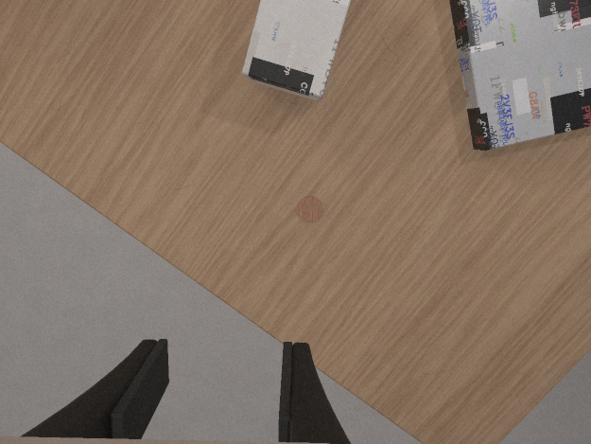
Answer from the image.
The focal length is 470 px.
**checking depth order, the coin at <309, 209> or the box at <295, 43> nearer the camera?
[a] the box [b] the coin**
a

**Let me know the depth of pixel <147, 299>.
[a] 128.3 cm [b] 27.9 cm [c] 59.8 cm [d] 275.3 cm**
a

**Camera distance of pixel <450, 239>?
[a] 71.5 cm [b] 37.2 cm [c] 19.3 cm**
b

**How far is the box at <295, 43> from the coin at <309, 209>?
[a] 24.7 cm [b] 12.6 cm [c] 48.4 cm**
b

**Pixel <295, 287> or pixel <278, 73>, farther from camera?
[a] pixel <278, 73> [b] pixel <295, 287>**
b

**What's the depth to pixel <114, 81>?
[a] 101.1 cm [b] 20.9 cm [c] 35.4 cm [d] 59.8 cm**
c

